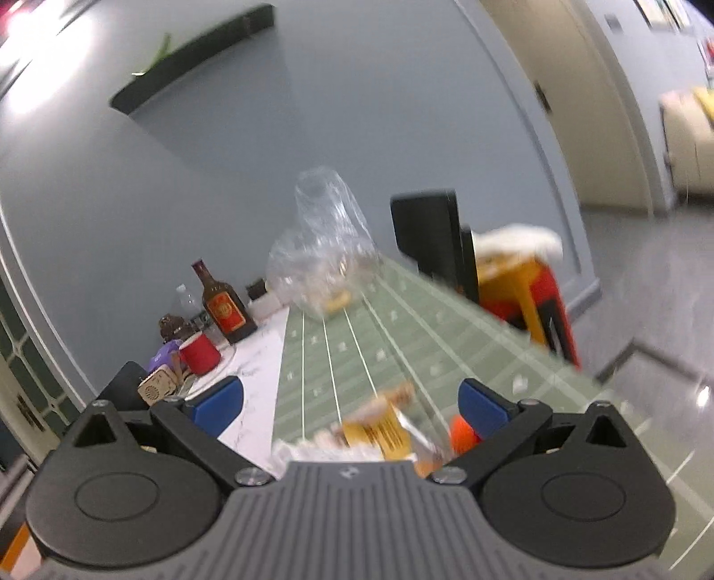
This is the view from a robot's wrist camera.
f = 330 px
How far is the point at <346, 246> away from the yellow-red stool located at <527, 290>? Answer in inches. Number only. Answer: 19.7
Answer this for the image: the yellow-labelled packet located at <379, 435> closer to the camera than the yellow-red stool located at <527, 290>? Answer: yep
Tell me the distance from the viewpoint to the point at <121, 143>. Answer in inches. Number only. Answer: 33.1
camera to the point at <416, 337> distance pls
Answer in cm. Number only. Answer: 43.7
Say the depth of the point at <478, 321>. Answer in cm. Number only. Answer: 38.2
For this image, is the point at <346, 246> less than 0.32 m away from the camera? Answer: nope
